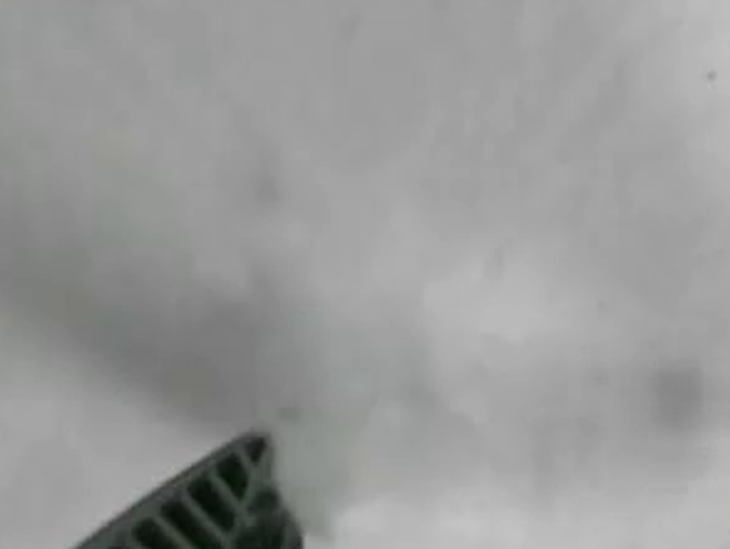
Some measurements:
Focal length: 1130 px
**Question:** Along the viewing direction, how far away is pixel (617, 187)?
(A) 0.130 m (B) 0.251 m
**Answer:** (A)

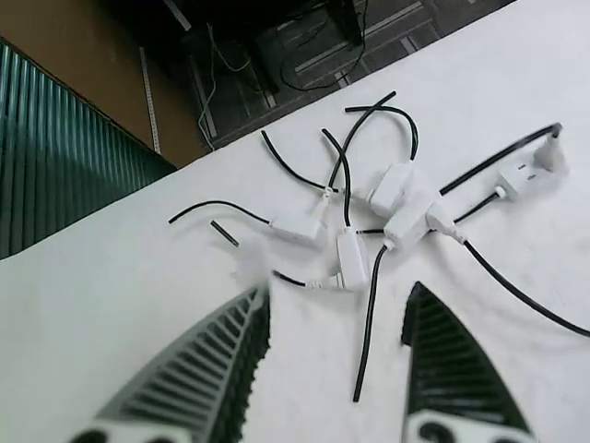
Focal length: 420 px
**Question:** Along the viewing direction, how far away is pixel (415, 25)?
(A) 1.307 m (B) 0.646 m (C) 5.349 m (D) 2.644 m
**Answer:** (A)

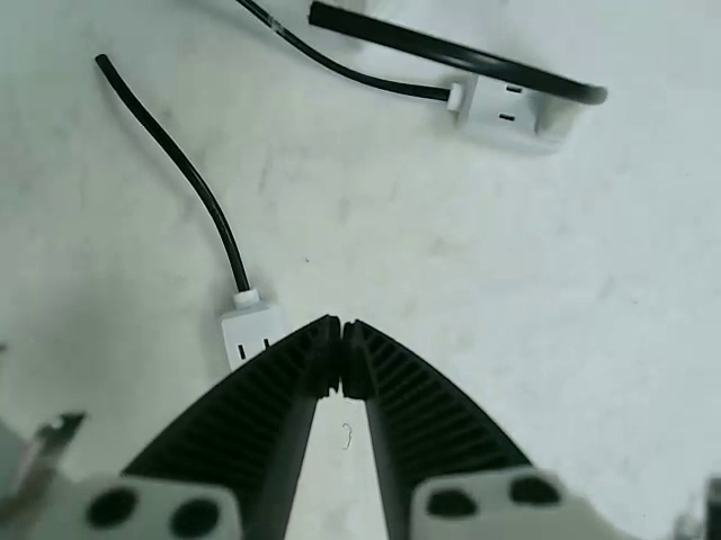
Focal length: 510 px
**Question:** Along the viewing direction, how far away is pixel (80, 521)?
(A) 0.128 m (B) 0.438 m (C) 0.236 m (D) 0.069 m
**Answer:** (D)

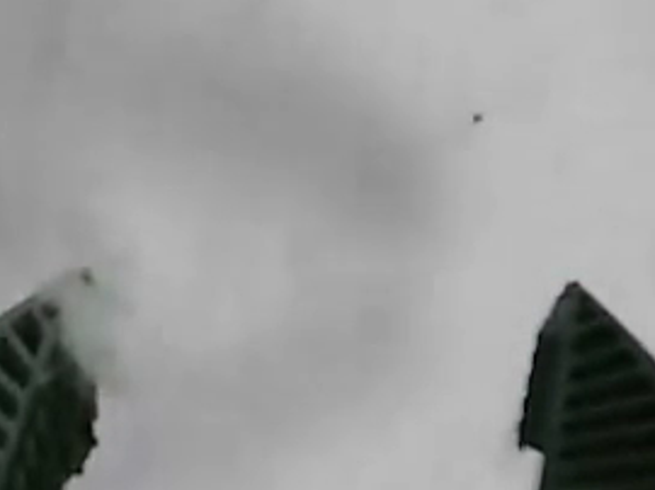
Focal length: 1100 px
**Question:** Along the viewing direction, how far away is pixel (57, 156)?
(A) 0.124 m (B) 0.062 m
**Answer:** (A)

